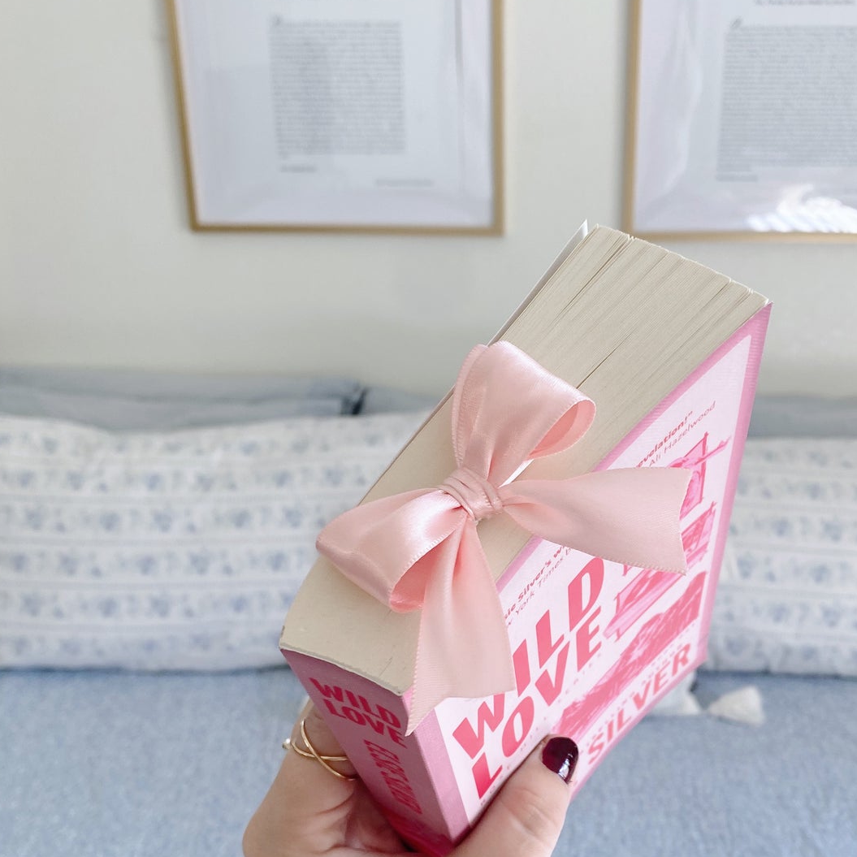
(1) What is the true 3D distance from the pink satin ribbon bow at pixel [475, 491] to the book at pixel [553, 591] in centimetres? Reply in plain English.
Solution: A straight line from the pink satin ribbon bow at pixel [475, 491] to the book at pixel [553, 591] would be 3.2 centimetres long.
